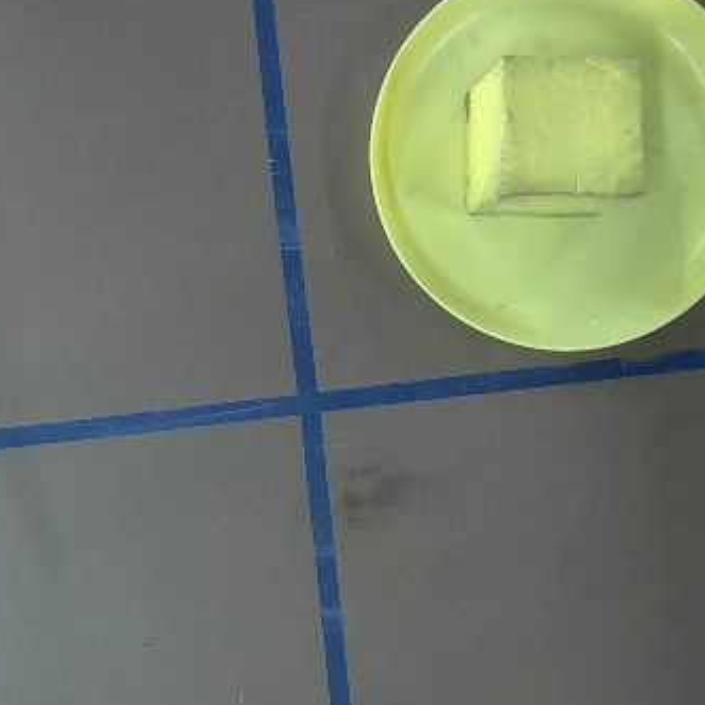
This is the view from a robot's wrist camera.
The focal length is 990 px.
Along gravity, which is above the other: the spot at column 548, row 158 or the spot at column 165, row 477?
It's the spot at column 548, row 158.
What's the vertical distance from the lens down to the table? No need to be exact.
It's 483 millimeters up.
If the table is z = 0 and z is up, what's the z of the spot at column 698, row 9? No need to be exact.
Its height is 20 millimeters.
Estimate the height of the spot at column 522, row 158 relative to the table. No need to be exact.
It's 62 millimeters up.
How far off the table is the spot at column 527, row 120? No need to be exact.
It's 62 millimeters up.
